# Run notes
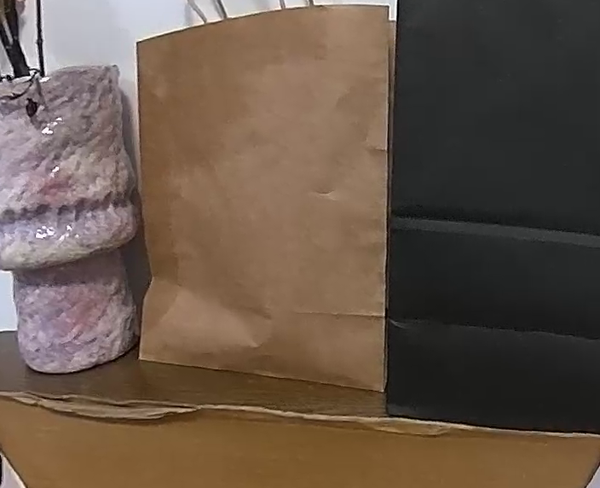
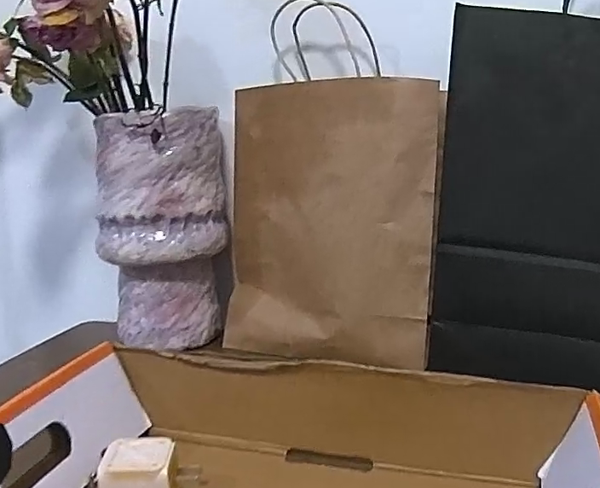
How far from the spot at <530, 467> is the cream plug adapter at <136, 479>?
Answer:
9.5 in
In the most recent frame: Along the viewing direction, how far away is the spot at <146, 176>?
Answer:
22.9 in
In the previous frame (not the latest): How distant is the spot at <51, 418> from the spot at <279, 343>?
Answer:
7.5 in
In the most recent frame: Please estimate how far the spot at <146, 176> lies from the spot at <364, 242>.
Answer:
8.3 in
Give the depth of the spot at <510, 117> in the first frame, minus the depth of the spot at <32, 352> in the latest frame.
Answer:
-12.1 in
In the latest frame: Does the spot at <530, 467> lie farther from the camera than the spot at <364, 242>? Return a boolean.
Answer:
false
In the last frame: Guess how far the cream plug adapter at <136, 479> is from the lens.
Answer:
13.2 in
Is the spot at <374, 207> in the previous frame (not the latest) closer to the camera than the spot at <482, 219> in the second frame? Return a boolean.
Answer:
true
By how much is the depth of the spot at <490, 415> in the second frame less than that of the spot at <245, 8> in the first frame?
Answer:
5.1 in
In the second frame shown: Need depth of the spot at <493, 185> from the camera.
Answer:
19.1 in
